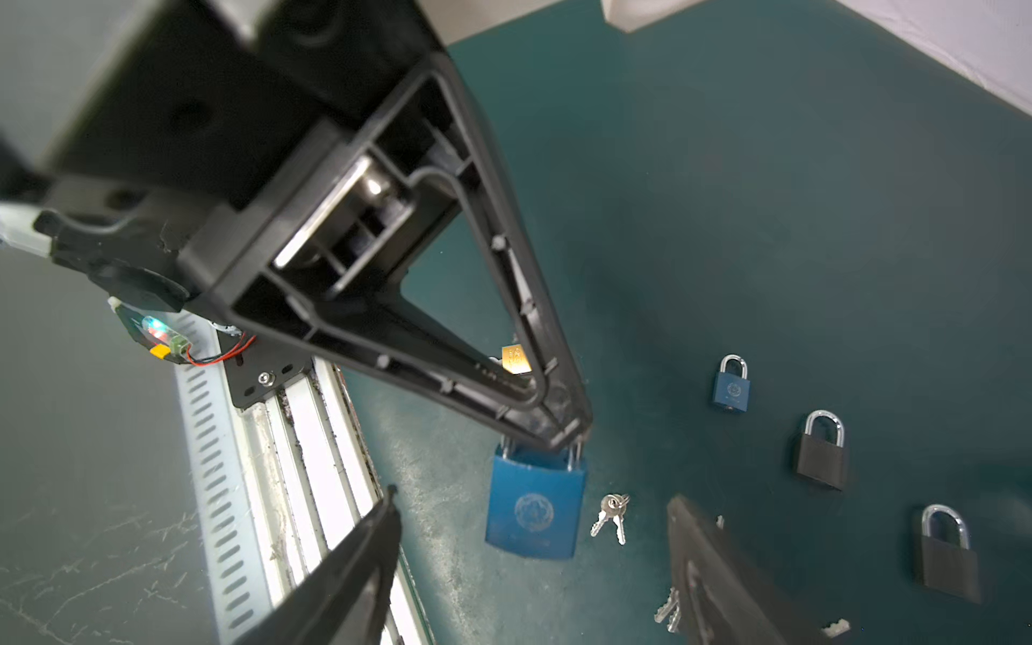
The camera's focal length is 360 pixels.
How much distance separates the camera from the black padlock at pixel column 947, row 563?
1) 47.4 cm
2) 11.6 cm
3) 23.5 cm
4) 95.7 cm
3) 23.5 cm
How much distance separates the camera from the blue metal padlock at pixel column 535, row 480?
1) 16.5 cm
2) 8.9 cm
2) 8.9 cm
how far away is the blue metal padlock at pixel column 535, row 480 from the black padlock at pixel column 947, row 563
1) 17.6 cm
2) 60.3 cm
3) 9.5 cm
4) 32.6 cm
4) 32.6 cm
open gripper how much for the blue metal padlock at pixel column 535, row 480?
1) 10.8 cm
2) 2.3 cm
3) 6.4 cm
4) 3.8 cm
2) 2.3 cm
